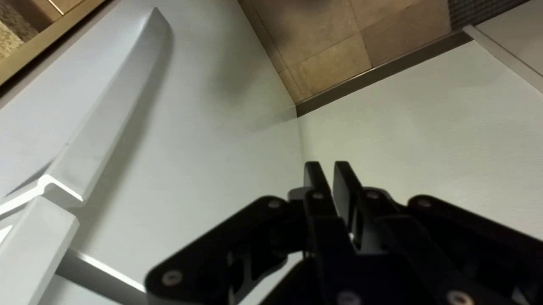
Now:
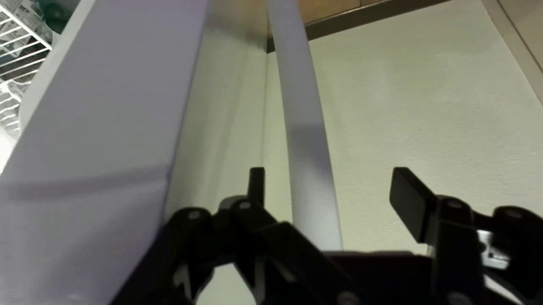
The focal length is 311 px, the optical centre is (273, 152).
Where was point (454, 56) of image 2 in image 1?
[469, 90]
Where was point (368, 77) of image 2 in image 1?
[393, 120]
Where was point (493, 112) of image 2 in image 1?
[521, 128]
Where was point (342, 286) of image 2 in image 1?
on the gripper
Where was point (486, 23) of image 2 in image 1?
[489, 60]
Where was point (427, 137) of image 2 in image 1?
[464, 160]
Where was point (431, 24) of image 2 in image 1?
[439, 70]
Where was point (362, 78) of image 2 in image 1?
[387, 122]
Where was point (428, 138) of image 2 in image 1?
[465, 161]
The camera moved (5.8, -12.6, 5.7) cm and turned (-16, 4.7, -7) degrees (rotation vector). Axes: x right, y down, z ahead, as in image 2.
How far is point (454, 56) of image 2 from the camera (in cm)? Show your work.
Same point in image 1: (469, 90)
Lens distortion: small
With the camera's turn undone = (469, 90) rotated by (16, -4.7, 7) degrees = (462, 23)
Disparity in y = 23 − 56 = -33 px
Pixels from centre = 23 − 152 = -129 px
Depth = (focal length × move down − pixels from centre × move ahead) ÷ disparity = (311 × (-12.6) − (-129) × 5.7) ÷ (-33) = (-3918.6 − (-735.3)) ÷ (-33) = -3183.3 ÷ (-33) = 96.5 cm
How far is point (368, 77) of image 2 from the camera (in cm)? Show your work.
Same point in image 1: (393, 120)
Lens distortion: small
With the camera's turn undone = (393, 120) rotated by (16, -4.7, 7) degrees = (380, 44)
Disparity in y = 44 − 77 = -33 px
Pixels from centre = 44 − 152 = -108 px
Depth = (focal length × move down − pixels from centre × move ahead) ÷ disparity = (311 × (-12.6) − (-108) × 5.7) ÷ (-33) = (-3918.6 − (-615.6)) ÷ (-33) = -3303 ÷ (-33) = 100.1 cm
